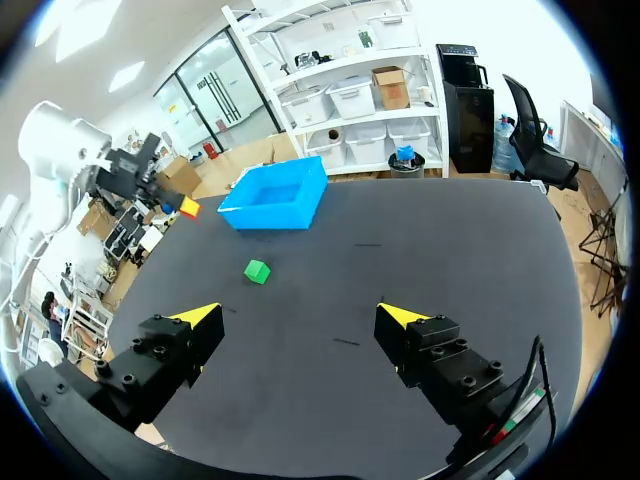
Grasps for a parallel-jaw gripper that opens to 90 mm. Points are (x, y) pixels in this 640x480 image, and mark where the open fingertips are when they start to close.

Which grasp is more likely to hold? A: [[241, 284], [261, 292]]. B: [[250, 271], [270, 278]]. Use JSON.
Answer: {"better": "B", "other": "misses"}

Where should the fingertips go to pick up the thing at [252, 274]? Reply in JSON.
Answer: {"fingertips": [[241, 282], [279, 265]]}

